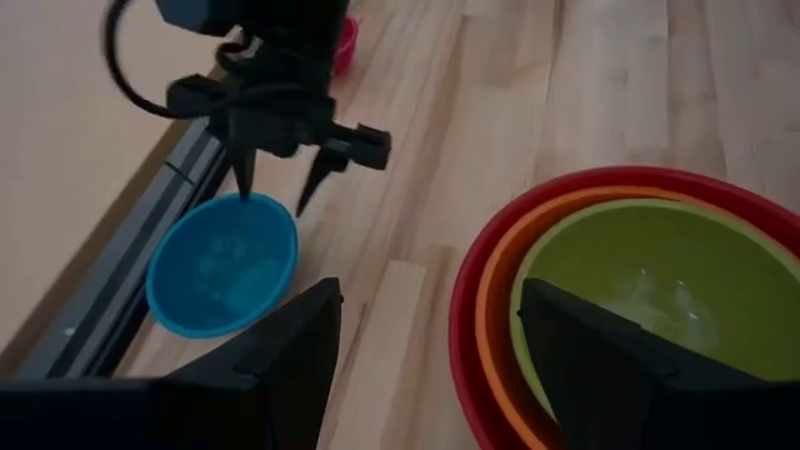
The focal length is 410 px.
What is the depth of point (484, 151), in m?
0.482
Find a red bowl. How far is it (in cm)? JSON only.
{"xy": [751, 206], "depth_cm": 27.9}
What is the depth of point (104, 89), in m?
0.621
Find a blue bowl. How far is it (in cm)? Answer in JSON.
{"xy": [223, 263], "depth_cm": 44.1}
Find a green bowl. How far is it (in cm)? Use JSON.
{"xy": [663, 260], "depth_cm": 31.8}
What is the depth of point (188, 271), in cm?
41.8
